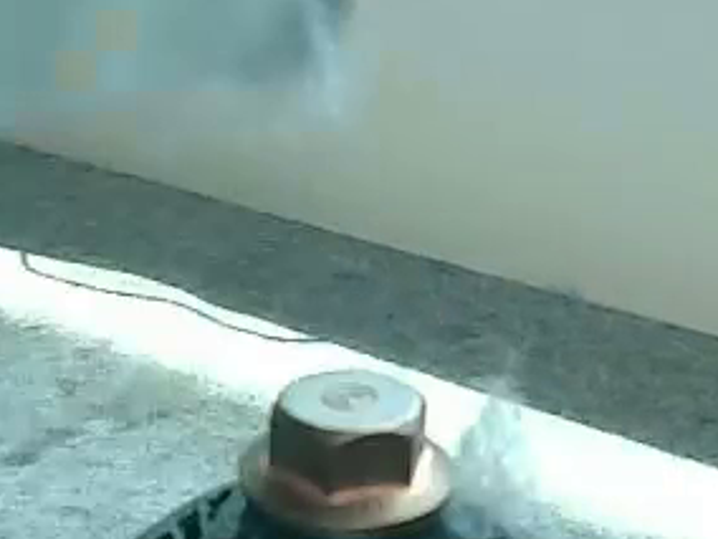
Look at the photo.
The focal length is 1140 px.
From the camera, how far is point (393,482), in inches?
I'd say 4.4in.
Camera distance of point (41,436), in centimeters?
39.8cm, roughly.
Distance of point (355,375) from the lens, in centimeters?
12.2cm, roughly.
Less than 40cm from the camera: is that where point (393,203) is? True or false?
False
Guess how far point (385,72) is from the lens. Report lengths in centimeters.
The camera is 53.4cm from point (385,72).
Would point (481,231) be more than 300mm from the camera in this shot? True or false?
True
